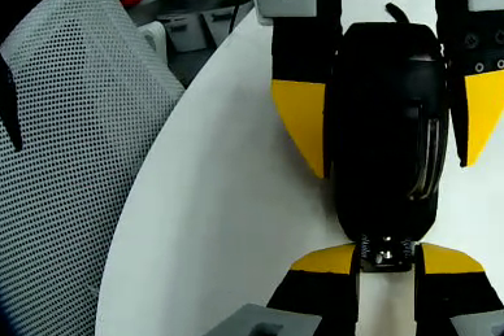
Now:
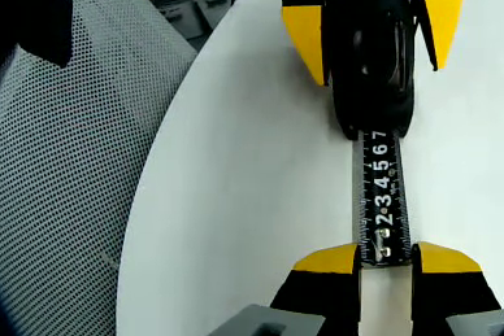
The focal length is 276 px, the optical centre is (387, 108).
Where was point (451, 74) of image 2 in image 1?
hidden
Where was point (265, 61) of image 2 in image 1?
[258, 112]
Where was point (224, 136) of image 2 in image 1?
[206, 201]
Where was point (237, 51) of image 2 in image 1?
[228, 93]
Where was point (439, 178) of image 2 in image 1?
hidden
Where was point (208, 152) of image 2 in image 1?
[188, 216]
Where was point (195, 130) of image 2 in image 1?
[175, 185]
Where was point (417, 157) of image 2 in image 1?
hidden
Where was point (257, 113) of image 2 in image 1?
[244, 179]
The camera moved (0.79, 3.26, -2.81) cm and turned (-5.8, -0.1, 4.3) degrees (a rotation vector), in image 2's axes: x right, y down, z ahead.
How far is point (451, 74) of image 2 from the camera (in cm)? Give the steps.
In image 1: hidden, so can't triangulate
Depth ≈ 20.6 cm
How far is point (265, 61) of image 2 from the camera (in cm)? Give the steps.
In image 1: (258, 112)
Lens distortion: too large to triangulate
Depth ≈ 22.6 cm
